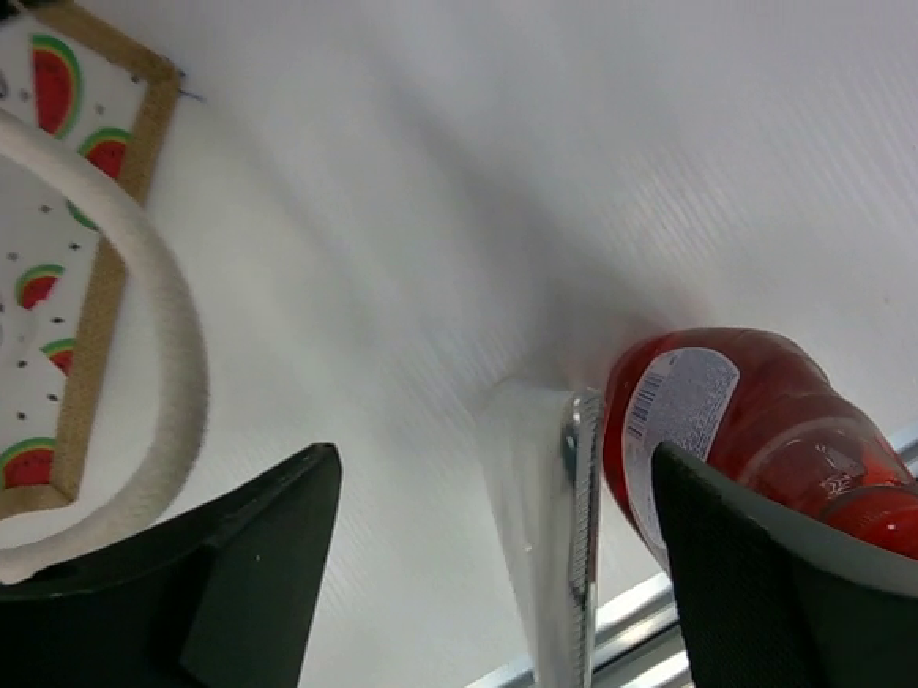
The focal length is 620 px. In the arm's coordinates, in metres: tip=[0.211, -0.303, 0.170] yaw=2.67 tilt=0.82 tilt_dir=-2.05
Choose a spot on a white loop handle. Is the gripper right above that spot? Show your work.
White loop handle: pixel (150, 489)
Going straight down, the gripper lands at: (492, 404)
Offset right in the picture ~ -0.074 m
Offset up in the picture ~ -0.004 m
Picture right, in the arm's axes = (cos(yaw), sin(yaw)) = (cos(2.67), sin(2.67)) = (-0.891, 0.454)
Picture up, in the arm's axes = (-sin(yaw), cos(yaw)) = (-0.454, -0.891)
Move = offset right * picture right + offset up * picture up = -0.074 * (-0.891, 0.454) + (-0.004) * (-0.454, -0.891) = (0.068, -0.030) m
Goal = tip + move = (0.211, -0.303) + (0.068, -0.030) = (0.279, -0.333) m
Length of the move = sqrt(0.068**2 + (-0.030)**2) = 0.074 m
Lined up (within 0.02 m)? 0.074 >= 0.02, so no
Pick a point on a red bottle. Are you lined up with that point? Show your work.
Red bottle: pixel (735, 395)
Going straight down, the gripper lands at: (492, 404)
Offset right in the picture ~ 0.069 m
Offset up in the picture ~ 0.013 m
Picture right, in the arm's axes = (cos(yaw), sin(yaw)) = (cos(2.67), sin(2.67)) = (-0.891, 0.454)
Picture up, in the arm's axes = (-sin(yaw), cos(yaw)) = (-0.454, -0.891)
Move = offset right * picture right + offset up * picture up = 0.069 * (-0.891, 0.454) + 0.013 * (-0.454, -0.891) = (-0.067, 0.020) m
Goal = tip + move = (0.211, -0.303) + (-0.067, 0.020) = (0.144, -0.283) m
Length of the move = sqrt((-0.067)**2 + 0.020**2) = 0.070 m
Lined up (within 0.02 m)? 0.070 >= 0.02, so no
